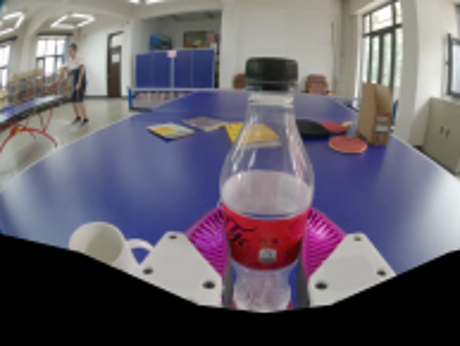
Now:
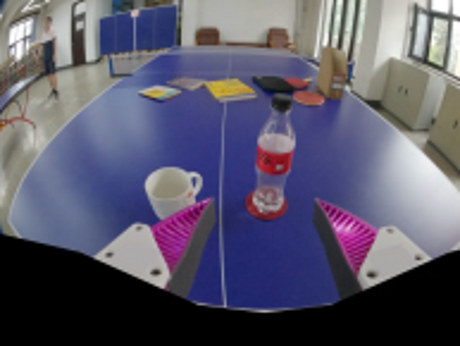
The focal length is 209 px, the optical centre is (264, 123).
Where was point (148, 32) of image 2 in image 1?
[186, 74]
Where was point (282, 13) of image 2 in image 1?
[320, 59]
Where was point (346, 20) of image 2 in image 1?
[384, 62]
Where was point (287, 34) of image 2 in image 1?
[325, 82]
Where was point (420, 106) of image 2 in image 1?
out of view
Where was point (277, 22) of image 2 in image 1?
[316, 69]
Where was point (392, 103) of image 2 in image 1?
[434, 148]
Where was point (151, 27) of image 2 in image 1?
[188, 69]
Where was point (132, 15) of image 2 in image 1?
[169, 55]
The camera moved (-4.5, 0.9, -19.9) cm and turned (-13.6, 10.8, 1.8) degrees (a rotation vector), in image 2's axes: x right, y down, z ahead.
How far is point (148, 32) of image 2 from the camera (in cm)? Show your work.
Match in image 1: (186, 74)
Lens distortion: too large to triangulate
Depth ≈ 529.3 cm
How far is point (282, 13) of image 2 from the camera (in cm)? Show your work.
Match in image 1: (320, 59)
Lens distortion: too large to triangulate
Depth ≈ 604.5 cm
